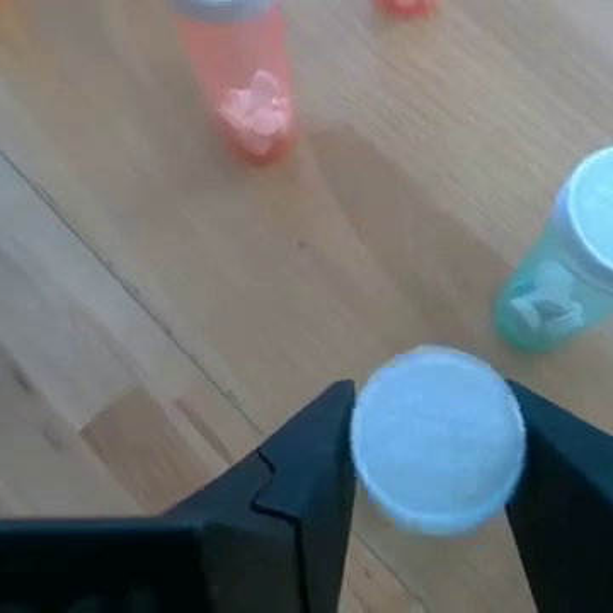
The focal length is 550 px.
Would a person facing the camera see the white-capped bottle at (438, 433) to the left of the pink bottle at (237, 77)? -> yes
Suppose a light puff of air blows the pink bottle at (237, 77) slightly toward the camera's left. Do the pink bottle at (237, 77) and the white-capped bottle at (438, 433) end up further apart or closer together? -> further apart
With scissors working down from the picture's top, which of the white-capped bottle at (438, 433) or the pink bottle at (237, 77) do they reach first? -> the pink bottle
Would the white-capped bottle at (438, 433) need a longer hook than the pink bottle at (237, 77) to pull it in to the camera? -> no
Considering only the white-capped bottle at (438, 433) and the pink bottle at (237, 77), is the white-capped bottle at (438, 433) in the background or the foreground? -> the foreground
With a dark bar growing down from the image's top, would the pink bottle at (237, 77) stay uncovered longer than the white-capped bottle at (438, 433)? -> no
